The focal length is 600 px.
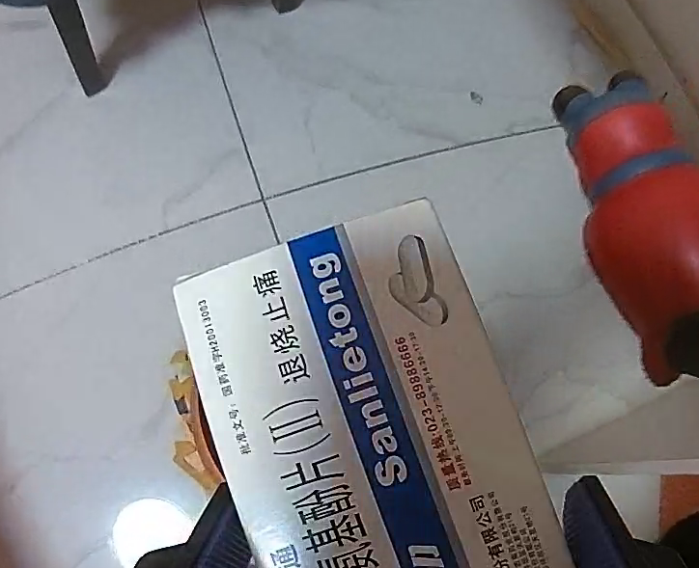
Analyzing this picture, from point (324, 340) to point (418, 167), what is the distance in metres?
0.81

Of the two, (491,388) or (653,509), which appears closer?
(491,388)

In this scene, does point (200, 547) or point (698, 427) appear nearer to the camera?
point (200, 547)

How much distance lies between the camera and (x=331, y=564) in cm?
9.4

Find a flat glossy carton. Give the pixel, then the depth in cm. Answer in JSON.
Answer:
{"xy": [381, 492], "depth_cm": 9.8}

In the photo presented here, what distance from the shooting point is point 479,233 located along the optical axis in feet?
2.86

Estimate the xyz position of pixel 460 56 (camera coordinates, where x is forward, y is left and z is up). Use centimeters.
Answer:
(97.5, -18.4, 40.3)

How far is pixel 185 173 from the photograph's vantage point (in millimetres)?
847

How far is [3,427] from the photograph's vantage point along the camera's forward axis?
27.76 inches

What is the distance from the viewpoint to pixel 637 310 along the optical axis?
117 millimetres

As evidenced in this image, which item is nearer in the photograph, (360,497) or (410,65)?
(360,497)

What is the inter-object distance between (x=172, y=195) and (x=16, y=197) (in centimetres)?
25.6

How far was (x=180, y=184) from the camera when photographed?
0.84 m

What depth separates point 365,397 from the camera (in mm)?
104

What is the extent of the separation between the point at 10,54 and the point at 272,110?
0.51m

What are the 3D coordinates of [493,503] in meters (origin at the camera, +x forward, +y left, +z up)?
(0.097, -0.025, -0.039)

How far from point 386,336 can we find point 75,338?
75.6 centimetres

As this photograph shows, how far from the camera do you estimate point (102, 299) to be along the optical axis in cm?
77.8
